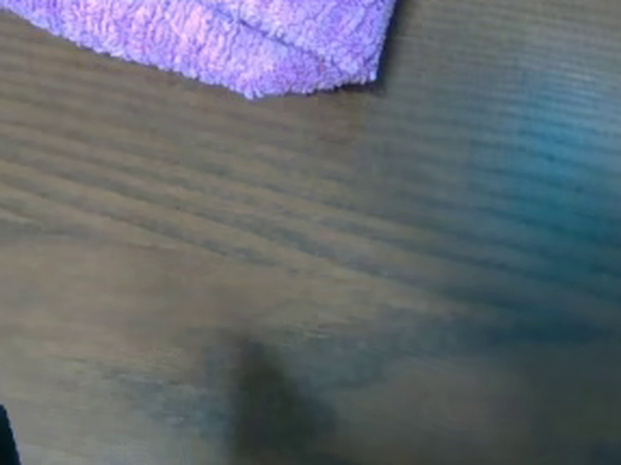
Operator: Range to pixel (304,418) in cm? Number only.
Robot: 17.6
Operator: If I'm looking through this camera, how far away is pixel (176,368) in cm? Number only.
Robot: 18.3
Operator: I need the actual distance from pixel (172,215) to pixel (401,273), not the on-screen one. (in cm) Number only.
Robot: 6.7
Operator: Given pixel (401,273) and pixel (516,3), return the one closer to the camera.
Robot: pixel (401,273)
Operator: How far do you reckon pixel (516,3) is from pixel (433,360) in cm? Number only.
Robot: 12.1
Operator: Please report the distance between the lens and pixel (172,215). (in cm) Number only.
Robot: 20.1
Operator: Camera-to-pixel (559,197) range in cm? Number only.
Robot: 19.5
